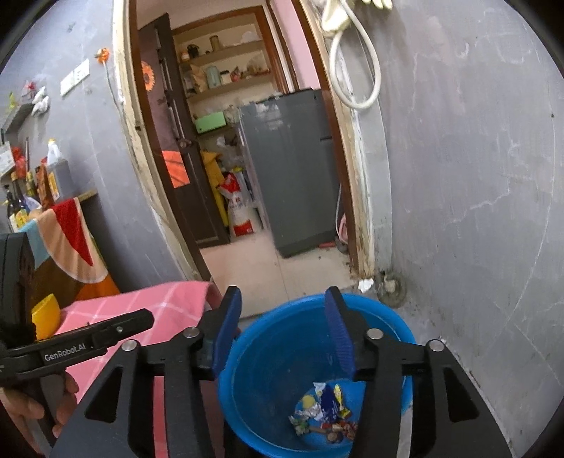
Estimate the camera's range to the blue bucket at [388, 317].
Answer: about 24.9 centimeters
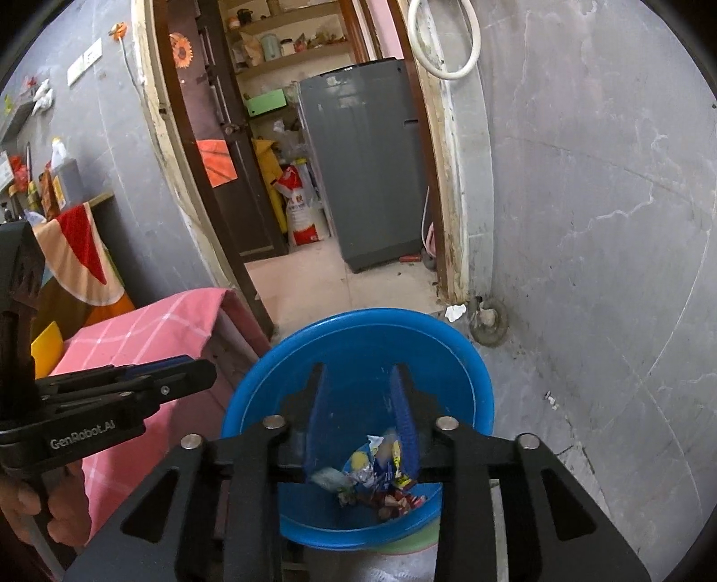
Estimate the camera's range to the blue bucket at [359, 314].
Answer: about 32.4 centimeters
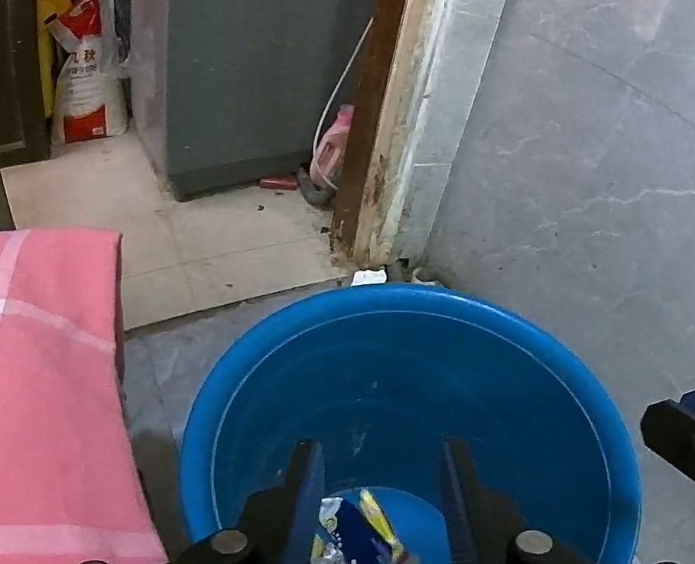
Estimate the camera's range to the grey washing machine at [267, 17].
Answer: about 83.5 centimeters
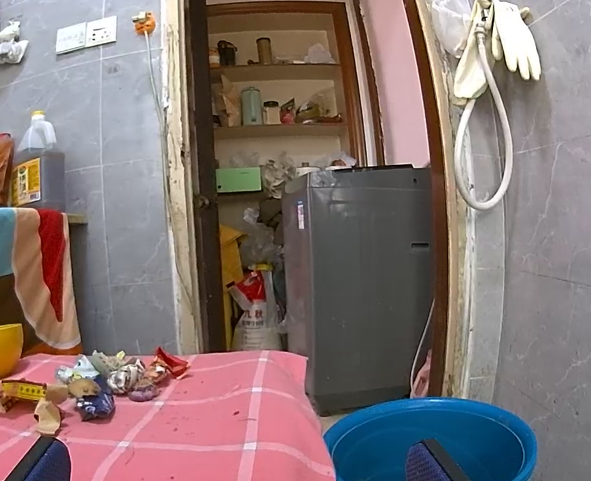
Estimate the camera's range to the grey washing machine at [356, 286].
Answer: about 126.6 centimeters
